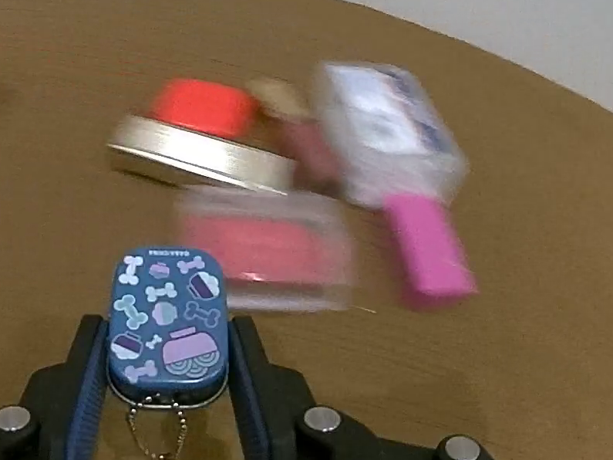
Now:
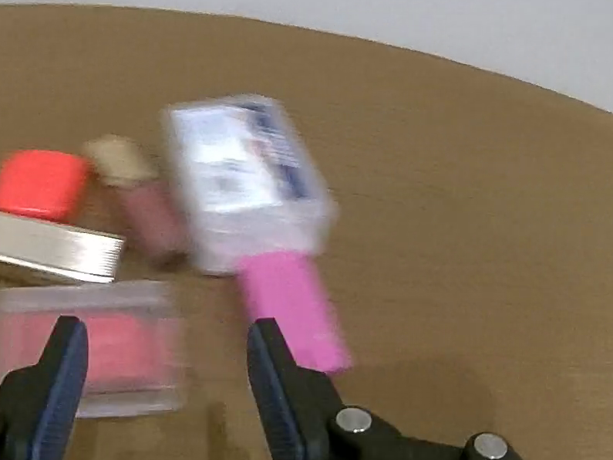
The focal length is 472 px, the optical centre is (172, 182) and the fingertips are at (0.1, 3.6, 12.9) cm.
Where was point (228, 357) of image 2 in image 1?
[378, 275]
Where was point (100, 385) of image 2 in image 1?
[274, 281]
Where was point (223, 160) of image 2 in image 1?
[375, 111]
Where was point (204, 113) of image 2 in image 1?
[354, 72]
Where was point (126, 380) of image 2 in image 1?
[298, 280]
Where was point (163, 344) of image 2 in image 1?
[328, 254]
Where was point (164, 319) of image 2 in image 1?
[328, 233]
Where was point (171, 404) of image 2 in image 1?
[339, 306]
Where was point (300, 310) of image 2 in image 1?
[437, 246]
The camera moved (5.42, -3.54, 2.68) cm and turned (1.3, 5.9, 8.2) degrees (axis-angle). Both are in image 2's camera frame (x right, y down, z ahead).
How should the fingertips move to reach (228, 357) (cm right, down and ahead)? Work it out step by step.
Same point in image 1: (378, 275)
Lens distortion: too large to triangulate
Estimated depth ≈ 18.1 cm
Right of the camera ≈ 2.3 cm
Down from the camera ≈ 7.1 cm
Offset = (right, down, depth) - fingertips = (2.3, 7.1, 18.1) - (0.1, 3.6, 12.9) = (2.2, 3.5, 5.2) cm
Is that point where the fingertips would close? no
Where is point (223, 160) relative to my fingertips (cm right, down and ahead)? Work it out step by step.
Same point in image 1: (375, 111)
Lens distortion: too large to triangulate
Estimated depth ≈ 21.0 cm
Right of the camera = (x - centre x) · depth / focal length = (223 - 172) · 21.0 / 472 = 2.3 cm
Down from the camera = (y - centre y) · depth / focal length = (160 - 182) · 21.0 / 472 = -1.0 cm
Offset = (right, down, depth) - fingertips = (2.3, -1.0, 21.0) - (0.1, 3.6, 12.9) = (2.2, -4.6, 8.1) cm
Is that point where the fingertips would close? no
